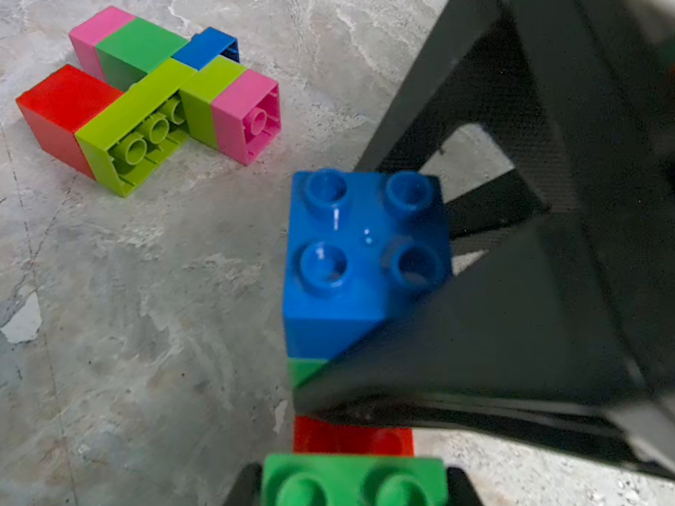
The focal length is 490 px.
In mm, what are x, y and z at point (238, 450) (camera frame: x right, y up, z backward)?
(-36, -66, -187)

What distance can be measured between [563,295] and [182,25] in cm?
32.7

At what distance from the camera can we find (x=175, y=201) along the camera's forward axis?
0.24 metres

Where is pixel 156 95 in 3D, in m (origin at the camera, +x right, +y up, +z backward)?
(-0.090, 0.074, -0.240)

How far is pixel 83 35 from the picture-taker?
0.26 meters

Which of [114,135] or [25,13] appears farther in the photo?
[25,13]

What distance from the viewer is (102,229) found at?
236 millimetres

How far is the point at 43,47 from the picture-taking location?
305 mm

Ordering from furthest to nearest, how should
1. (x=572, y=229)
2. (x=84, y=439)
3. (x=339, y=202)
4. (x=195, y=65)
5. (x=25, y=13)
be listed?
1. (x=25, y=13)
2. (x=195, y=65)
3. (x=84, y=439)
4. (x=339, y=202)
5. (x=572, y=229)

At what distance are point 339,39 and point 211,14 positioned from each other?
3.63 inches

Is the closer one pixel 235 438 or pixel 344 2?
pixel 235 438

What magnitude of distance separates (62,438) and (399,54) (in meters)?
0.26

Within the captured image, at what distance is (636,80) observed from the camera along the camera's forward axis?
63 mm

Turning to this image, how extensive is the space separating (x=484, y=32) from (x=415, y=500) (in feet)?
0.25

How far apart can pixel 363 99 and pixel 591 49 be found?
22.6 cm

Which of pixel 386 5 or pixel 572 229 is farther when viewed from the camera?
pixel 386 5

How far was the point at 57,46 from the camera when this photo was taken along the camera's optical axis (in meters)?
0.31

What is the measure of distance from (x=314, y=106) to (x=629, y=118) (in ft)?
0.78

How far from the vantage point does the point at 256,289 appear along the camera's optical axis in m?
0.22

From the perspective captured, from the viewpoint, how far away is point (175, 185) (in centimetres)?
25.0

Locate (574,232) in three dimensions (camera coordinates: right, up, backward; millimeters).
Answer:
(31, 3, -64)

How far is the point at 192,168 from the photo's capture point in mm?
257

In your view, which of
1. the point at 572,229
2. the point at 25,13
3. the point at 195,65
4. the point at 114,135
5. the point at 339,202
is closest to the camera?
the point at 572,229
